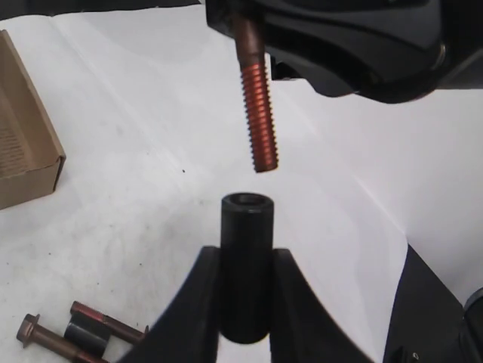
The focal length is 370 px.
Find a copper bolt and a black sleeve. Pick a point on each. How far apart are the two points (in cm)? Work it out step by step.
Copper bolt: pixel (256, 113), depth ≈ 10.4 cm
Black sleeve: pixel (245, 228), depth ≈ 9.8 cm
Offset across the image ≈ 3.1 cm
Depth offset = 10.4 - 9.8 = 0.6 cm
Distance = √(offset across the image² + depth offset²) = √(3.1² + 0.6²) = 3.2 cm
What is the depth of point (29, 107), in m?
0.304
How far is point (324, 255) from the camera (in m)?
0.424
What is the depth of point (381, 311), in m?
0.413
